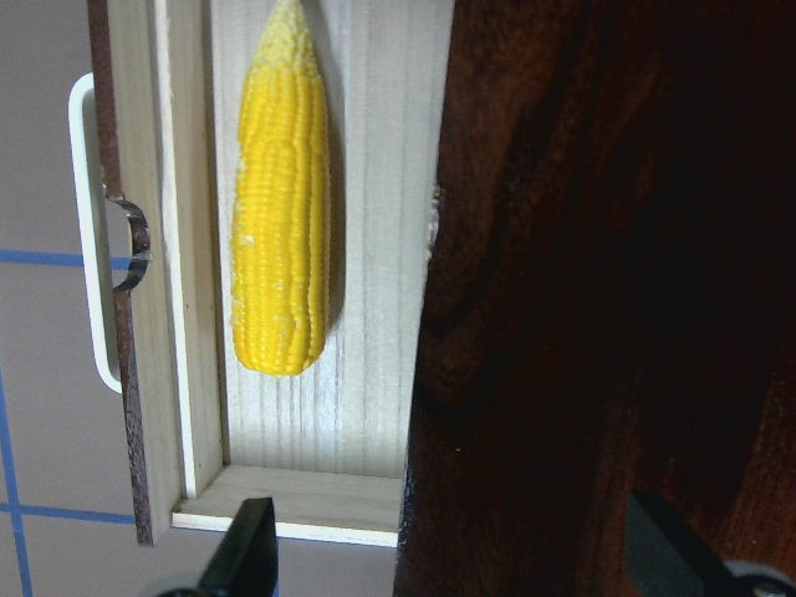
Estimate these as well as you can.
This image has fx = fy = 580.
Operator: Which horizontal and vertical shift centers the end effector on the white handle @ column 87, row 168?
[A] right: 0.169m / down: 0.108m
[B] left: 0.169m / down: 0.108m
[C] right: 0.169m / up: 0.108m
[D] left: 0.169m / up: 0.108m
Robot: D
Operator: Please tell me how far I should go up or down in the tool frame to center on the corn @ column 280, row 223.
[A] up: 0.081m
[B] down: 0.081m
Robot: A
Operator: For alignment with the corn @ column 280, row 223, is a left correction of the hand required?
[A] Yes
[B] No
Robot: A
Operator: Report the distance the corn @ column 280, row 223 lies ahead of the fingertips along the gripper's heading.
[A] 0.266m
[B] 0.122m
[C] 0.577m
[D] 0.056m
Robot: B
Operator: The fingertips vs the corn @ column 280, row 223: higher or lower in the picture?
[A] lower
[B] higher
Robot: A
